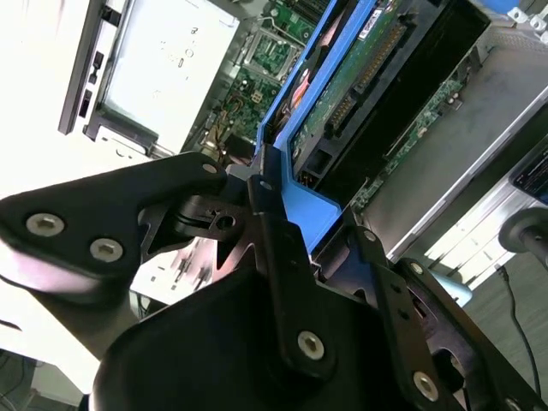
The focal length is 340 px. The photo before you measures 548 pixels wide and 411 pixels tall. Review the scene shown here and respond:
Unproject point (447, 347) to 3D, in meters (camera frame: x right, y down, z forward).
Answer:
(0.051, 0.042, 0.097)

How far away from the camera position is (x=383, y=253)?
0.119m

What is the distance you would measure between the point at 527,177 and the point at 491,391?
49.4 centimetres

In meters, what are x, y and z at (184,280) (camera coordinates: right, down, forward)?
(-0.154, 0.134, 0.591)

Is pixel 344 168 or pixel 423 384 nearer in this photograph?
pixel 423 384

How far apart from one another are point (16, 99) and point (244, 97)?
314mm

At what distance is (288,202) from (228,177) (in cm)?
2.7

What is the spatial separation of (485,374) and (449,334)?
0.015 meters

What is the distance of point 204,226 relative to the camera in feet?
0.344

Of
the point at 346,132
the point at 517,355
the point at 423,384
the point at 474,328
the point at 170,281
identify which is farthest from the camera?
the point at 517,355

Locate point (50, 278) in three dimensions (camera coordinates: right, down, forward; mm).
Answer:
(-42, 14, 63)

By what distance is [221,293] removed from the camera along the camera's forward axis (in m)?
0.074

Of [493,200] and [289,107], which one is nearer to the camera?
[289,107]

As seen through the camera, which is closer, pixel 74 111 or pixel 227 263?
pixel 227 263

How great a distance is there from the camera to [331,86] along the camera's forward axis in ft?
0.460

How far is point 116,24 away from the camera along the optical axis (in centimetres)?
25.3

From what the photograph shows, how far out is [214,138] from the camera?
0.431 metres

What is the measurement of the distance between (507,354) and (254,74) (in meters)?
2.287

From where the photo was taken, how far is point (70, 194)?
0.244 feet

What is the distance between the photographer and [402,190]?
1.370ft

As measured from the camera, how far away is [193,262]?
0.574m

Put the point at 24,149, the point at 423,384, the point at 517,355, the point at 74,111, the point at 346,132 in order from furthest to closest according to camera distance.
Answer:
the point at 517,355 → the point at 24,149 → the point at 74,111 → the point at 346,132 → the point at 423,384

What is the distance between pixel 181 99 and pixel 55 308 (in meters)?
0.254
